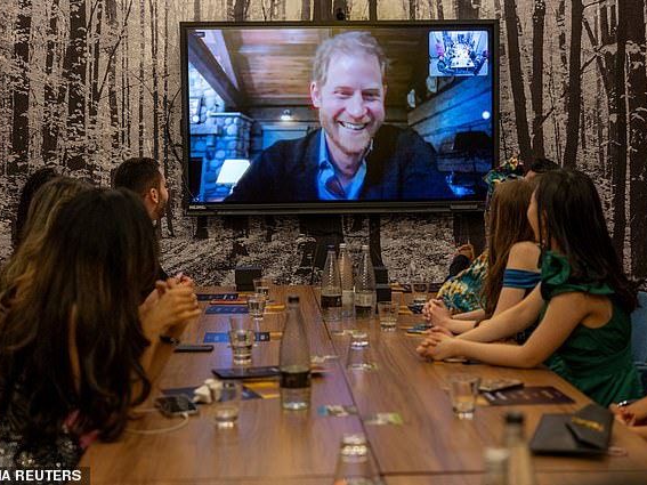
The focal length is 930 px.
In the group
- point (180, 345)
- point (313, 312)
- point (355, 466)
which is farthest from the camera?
point (313, 312)

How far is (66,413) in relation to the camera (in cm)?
206

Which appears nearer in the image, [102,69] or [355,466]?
[355,466]

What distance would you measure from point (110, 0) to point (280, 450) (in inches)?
185

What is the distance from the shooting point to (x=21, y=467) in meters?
2.09

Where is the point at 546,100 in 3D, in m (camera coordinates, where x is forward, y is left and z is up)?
(6.11, -1.46, 0.93)

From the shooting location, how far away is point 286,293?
470cm

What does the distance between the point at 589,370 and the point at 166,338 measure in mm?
1345

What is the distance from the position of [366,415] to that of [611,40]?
467 centimetres

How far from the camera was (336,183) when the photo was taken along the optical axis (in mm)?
5988

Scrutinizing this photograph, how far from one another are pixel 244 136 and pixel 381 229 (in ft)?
3.55

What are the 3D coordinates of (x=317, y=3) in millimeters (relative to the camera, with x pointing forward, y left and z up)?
(6028, 37, 1538)

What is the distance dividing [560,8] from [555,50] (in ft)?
0.90

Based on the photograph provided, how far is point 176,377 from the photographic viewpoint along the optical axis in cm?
260

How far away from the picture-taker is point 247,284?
192 inches

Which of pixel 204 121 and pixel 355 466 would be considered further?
pixel 204 121

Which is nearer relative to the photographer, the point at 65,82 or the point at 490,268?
the point at 490,268

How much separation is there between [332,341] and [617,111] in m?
3.71

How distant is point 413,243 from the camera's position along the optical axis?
6.15 metres

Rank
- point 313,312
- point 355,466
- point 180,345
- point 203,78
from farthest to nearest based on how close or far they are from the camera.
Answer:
point 203,78 > point 313,312 > point 180,345 > point 355,466

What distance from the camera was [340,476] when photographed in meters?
1.38

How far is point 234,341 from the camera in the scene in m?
2.84

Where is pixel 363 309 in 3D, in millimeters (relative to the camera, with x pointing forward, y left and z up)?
(3727, -159, -269)
